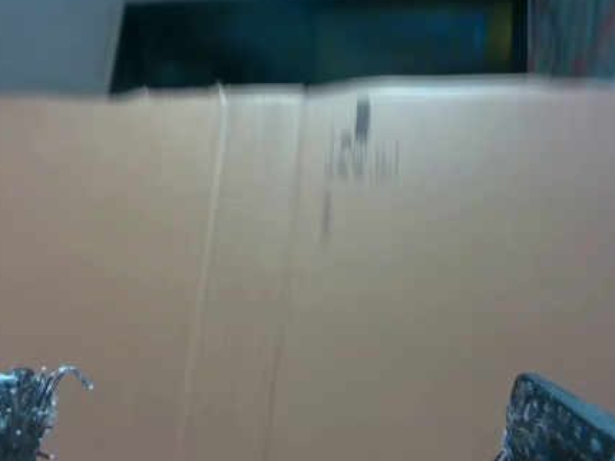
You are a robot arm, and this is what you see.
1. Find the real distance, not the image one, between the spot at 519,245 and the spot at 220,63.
2198 mm
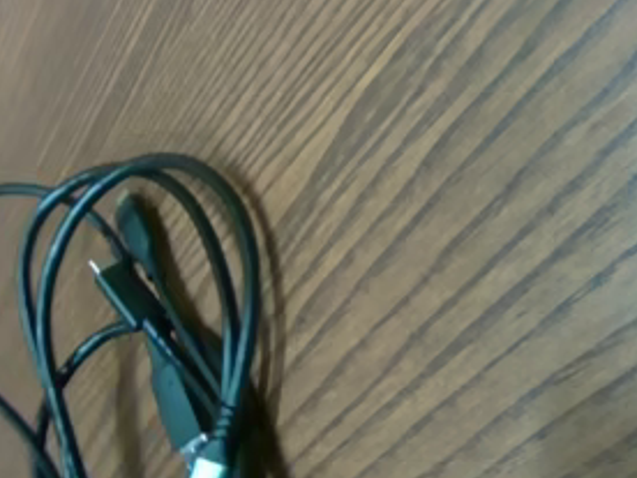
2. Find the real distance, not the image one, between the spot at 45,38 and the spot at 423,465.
273 mm
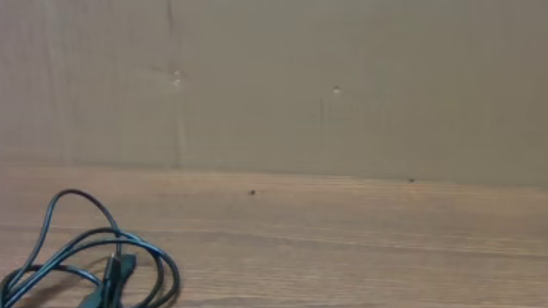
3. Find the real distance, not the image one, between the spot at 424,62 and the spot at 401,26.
49 mm
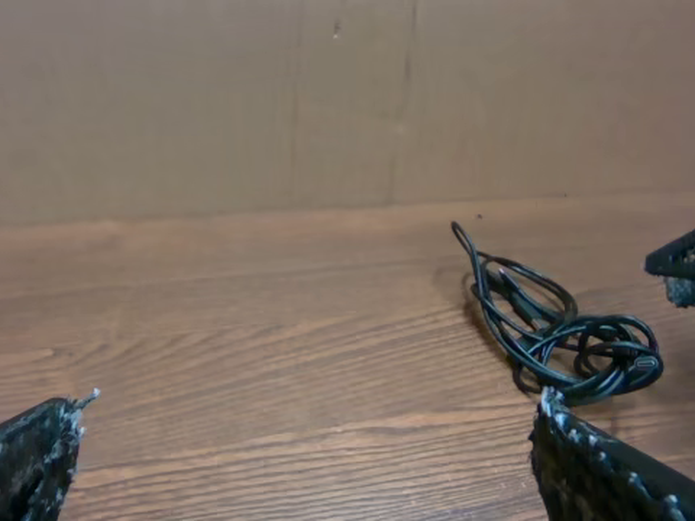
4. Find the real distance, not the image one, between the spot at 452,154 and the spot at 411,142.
68 mm
